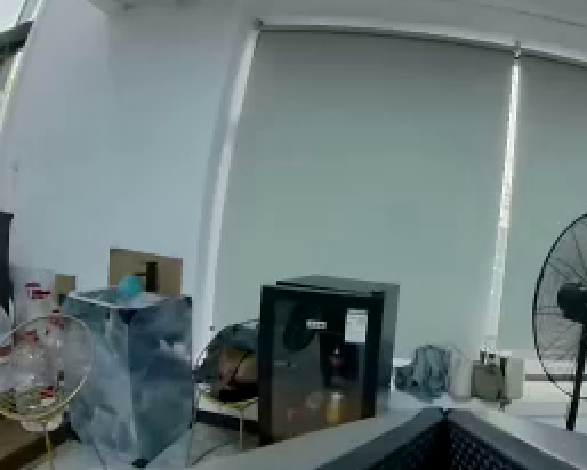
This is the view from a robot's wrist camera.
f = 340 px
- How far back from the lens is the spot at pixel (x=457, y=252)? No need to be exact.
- It's 183 cm away.
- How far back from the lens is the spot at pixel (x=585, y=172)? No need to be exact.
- It's 154 cm away.
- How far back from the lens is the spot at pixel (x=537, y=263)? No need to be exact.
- It's 165 cm away.
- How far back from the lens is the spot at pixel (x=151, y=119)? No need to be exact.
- It's 236 cm away.
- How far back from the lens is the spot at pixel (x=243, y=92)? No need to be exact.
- It's 235 cm away.
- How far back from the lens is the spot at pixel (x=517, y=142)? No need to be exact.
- It's 171 cm away.
